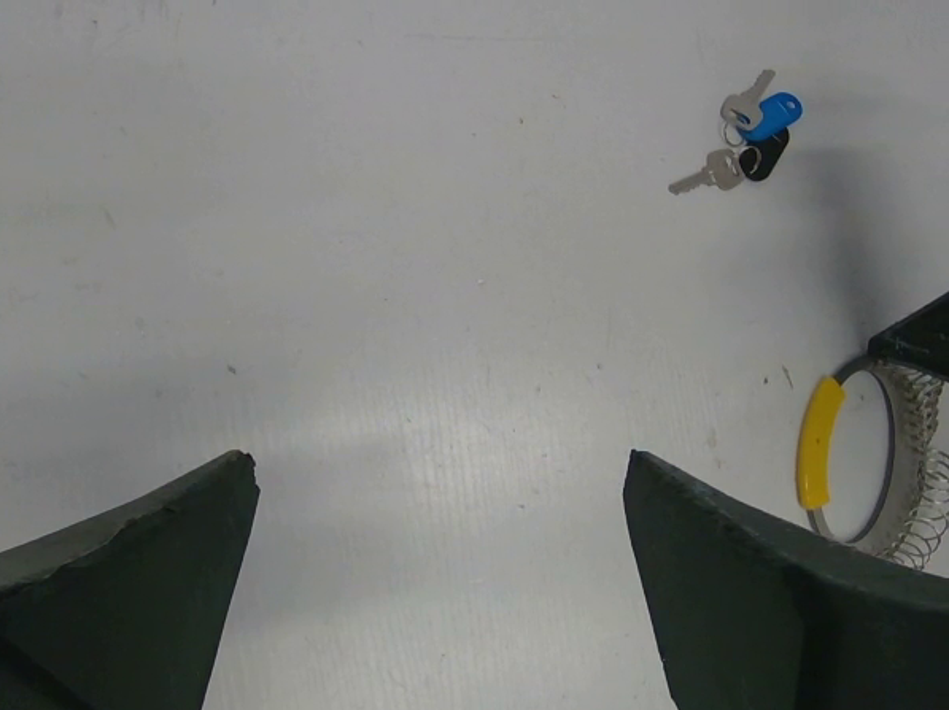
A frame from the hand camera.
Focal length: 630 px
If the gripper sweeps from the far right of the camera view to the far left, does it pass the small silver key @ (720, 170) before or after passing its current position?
before
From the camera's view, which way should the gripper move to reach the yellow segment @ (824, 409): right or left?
right
